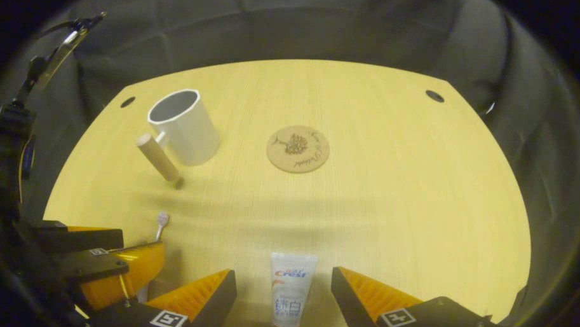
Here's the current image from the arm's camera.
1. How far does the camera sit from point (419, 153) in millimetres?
The camera is separated from point (419, 153) by 297mm.
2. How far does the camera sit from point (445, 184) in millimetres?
The camera is separated from point (445, 184) by 256mm.
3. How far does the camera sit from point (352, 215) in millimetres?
The camera is separated from point (352, 215) by 227mm.
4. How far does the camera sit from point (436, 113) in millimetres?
The camera is separated from point (436, 113) by 382mm.
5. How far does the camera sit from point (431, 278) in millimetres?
The camera is separated from point (431, 278) by 166mm.
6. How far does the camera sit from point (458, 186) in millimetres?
The camera is separated from point (458, 186) by 254mm.
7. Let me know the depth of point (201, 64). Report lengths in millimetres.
Along the camera's viewing axis, point (201, 64) is 619mm out.
